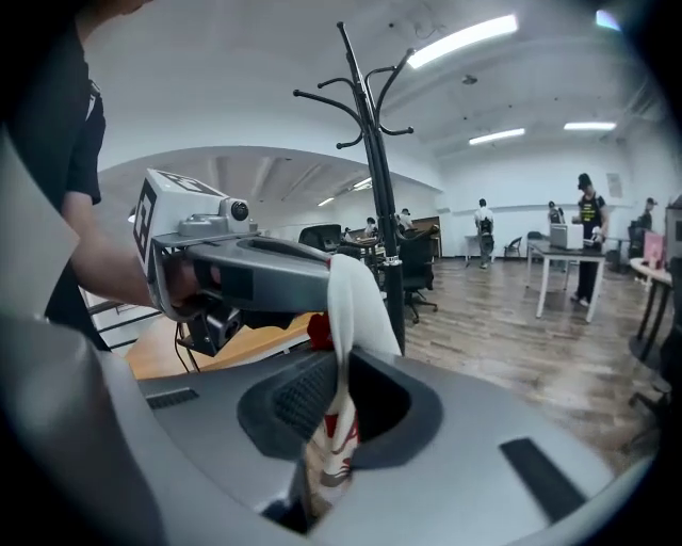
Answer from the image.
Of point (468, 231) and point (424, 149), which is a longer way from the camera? point (468, 231)
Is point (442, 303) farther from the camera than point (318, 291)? yes
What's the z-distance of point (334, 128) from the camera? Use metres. roughly 1.77 m
